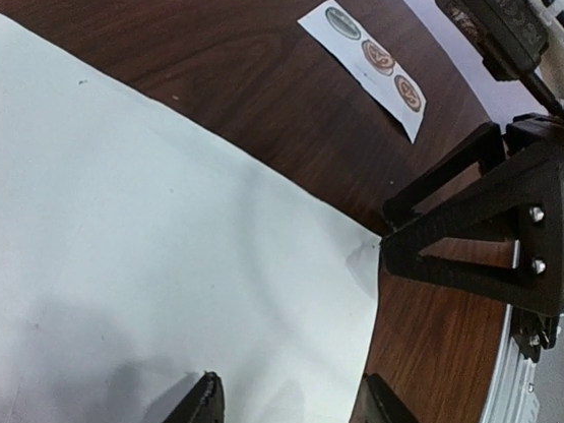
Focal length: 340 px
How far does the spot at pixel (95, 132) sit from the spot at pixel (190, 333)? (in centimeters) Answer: Just about 7.9 centimetres.
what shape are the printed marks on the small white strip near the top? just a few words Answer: round or oval
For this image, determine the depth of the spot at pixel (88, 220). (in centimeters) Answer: 10.1 centimetres or so.
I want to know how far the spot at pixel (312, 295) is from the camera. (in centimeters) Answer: About 14.0 centimetres from the camera.
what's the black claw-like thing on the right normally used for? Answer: it's a robot gripper, normally used for grabbing and holding things.
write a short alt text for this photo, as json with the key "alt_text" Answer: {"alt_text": "a black robot gripper at the corner of a large white sheet on a dark wooden table"}
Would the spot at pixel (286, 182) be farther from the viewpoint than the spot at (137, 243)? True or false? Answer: true
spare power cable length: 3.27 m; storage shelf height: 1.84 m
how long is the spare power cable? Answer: the spare power cable is 3.27 m long.
